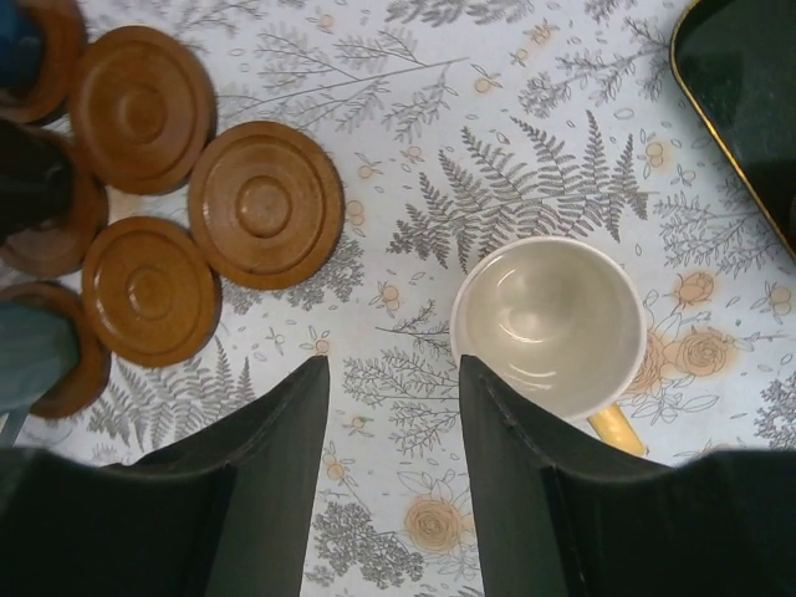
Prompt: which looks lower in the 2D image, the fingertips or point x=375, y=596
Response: Point x=375, y=596.

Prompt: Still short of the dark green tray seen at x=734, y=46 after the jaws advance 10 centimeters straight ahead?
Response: Yes.

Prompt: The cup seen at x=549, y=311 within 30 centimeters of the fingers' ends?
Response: Yes.

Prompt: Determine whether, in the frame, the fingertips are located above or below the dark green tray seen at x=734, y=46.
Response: Below.

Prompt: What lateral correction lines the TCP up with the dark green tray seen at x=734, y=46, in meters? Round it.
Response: right: 0.18

